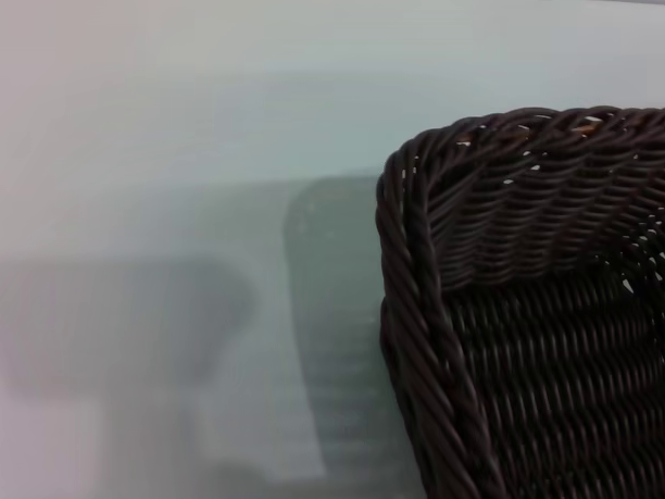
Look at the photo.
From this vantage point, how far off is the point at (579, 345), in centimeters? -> 32.1cm
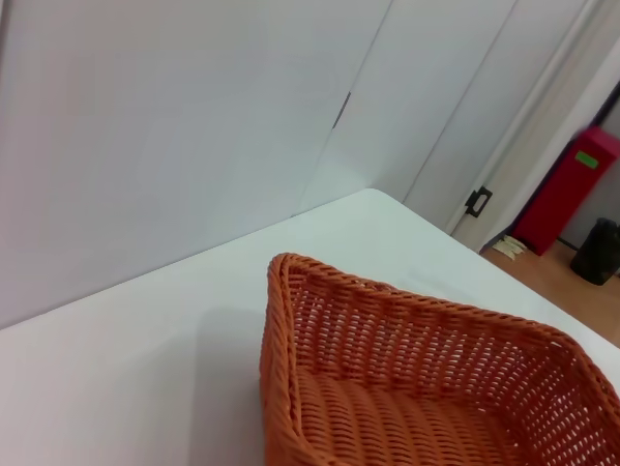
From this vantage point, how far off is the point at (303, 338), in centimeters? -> 50.4cm
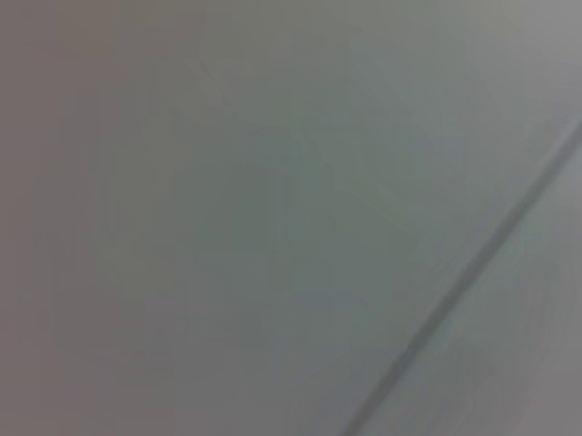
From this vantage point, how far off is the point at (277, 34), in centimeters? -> 41.9cm
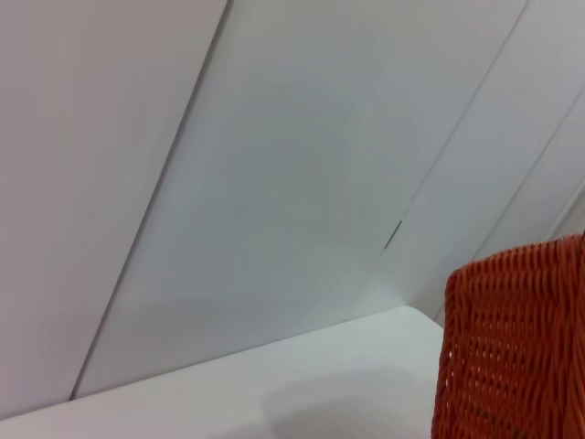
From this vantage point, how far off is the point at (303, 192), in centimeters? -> 50.4cm
